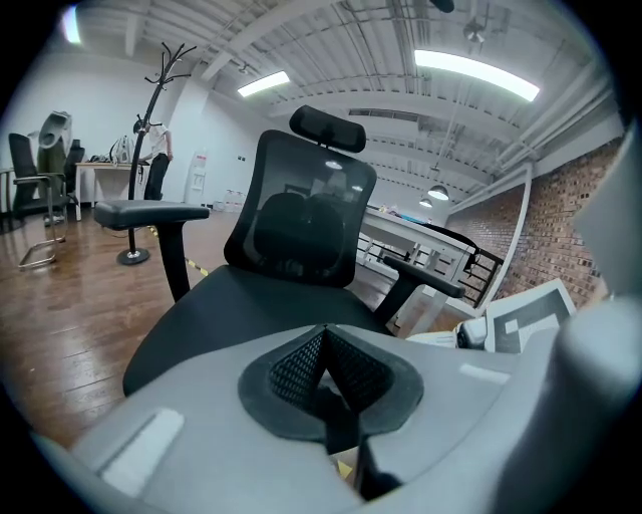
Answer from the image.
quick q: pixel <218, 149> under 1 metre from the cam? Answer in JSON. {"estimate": false}
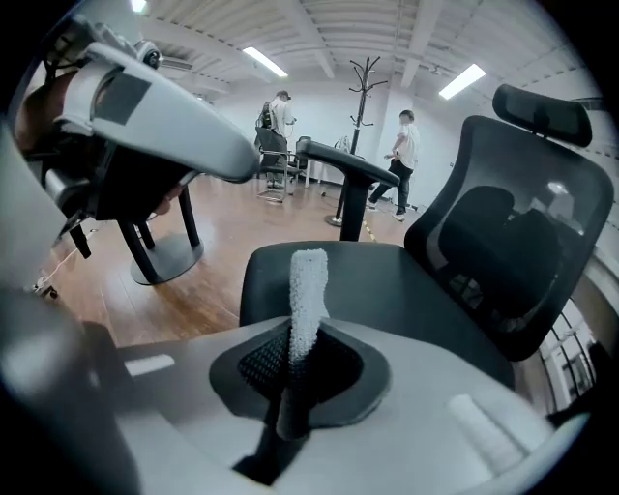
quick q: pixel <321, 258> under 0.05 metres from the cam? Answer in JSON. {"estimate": false}
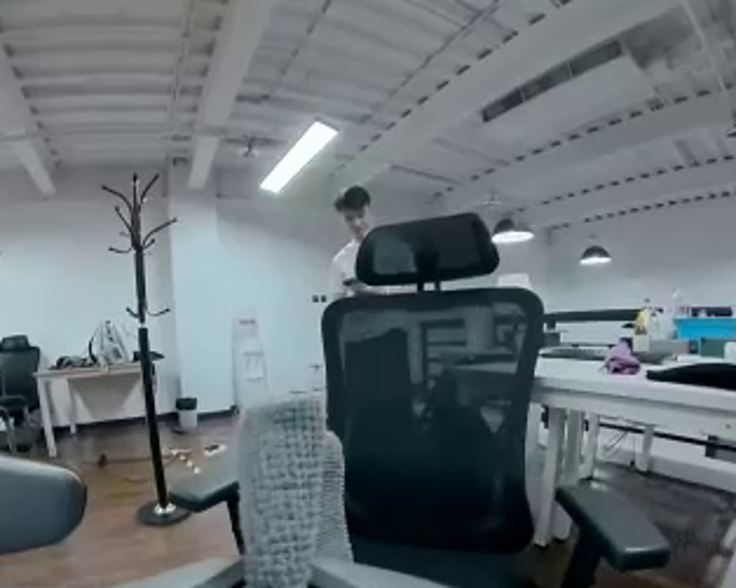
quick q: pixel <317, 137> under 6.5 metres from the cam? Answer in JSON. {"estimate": true}
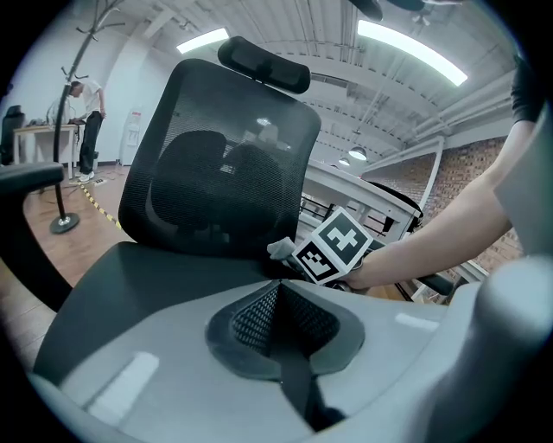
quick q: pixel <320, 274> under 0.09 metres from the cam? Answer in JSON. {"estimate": false}
